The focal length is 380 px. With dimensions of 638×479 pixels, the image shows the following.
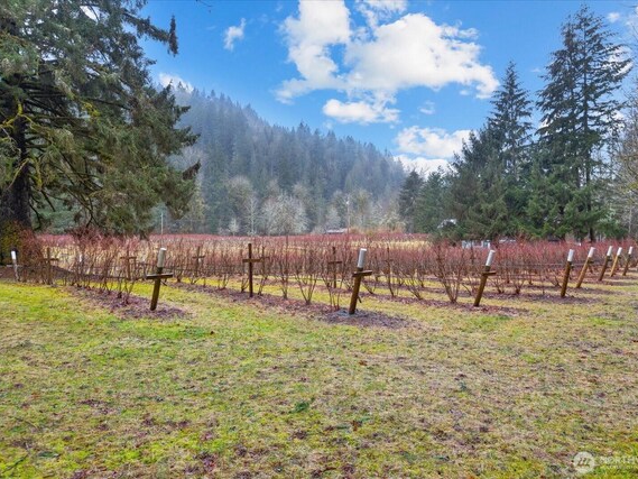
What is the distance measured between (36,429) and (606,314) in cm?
833

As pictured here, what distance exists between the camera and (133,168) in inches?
435

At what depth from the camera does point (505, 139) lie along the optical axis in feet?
88.1

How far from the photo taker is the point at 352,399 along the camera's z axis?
10.2 ft

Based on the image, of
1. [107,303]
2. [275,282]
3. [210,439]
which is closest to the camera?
[210,439]

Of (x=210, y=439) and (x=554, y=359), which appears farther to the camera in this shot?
(x=554, y=359)

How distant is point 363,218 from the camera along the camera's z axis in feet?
211

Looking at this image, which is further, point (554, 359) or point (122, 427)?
point (554, 359)

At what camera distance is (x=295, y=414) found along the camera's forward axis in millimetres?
2841

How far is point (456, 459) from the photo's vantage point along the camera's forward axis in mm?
2278

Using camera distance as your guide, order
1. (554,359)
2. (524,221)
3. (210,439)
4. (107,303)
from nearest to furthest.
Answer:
(210,439), (554,359), (107,303), (524,221)

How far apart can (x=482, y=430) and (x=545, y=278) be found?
39.0 feet

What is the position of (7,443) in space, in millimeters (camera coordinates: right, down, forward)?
(-1936, 1268, 2376)

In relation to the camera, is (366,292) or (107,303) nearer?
(107,303)

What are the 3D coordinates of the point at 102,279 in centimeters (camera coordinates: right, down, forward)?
(-494, 92, 874)

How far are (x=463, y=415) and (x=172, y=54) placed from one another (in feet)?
43.8

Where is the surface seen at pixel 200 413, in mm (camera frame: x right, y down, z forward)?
(-881, 1289, 2839)

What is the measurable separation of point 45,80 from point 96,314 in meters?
8.33

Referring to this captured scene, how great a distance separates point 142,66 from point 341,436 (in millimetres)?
13501

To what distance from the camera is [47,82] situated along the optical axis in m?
10.7

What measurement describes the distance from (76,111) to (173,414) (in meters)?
12.5

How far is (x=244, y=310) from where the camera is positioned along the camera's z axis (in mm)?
7221

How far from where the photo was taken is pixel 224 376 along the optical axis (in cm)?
364
